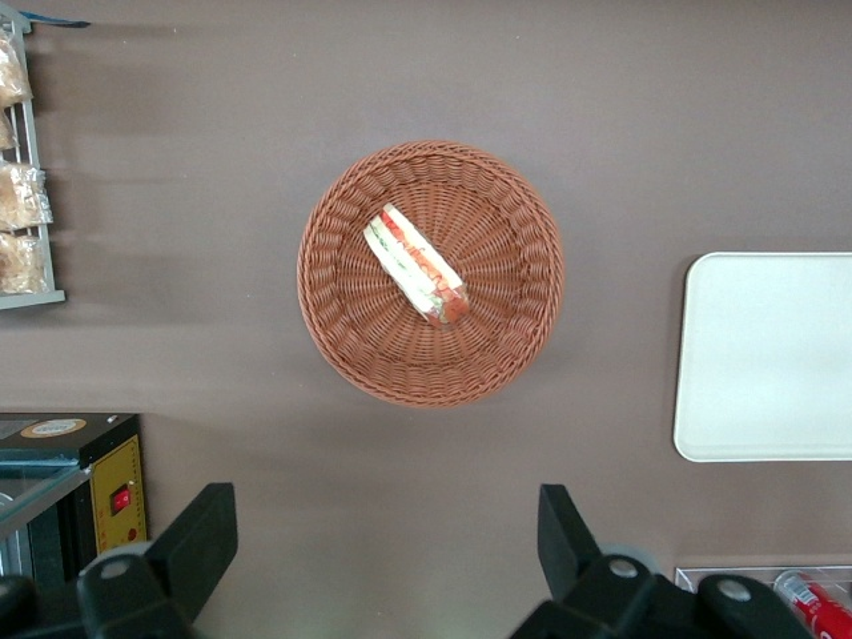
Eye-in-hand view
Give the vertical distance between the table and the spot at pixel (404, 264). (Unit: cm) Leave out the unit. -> 10.2
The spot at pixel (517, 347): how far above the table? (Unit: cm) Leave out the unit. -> 4.0
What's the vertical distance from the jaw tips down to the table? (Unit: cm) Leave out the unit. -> 47.1
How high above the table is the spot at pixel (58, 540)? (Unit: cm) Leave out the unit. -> 14.2
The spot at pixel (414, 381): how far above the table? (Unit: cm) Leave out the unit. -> 3.3
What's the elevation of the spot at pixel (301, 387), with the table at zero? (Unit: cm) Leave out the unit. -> 0.0
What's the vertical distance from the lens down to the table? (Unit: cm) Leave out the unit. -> 62.5
